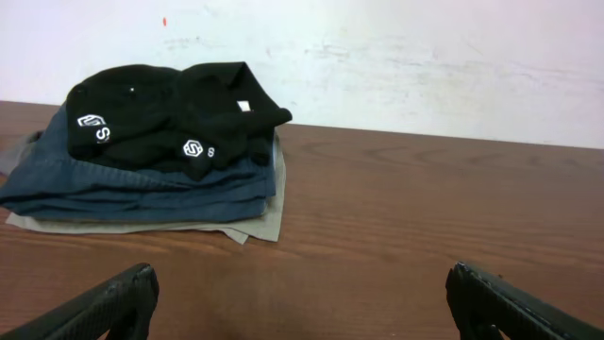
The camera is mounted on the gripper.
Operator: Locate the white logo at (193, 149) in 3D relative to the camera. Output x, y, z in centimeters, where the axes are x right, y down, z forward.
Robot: -11.2, -2.1, 31.1
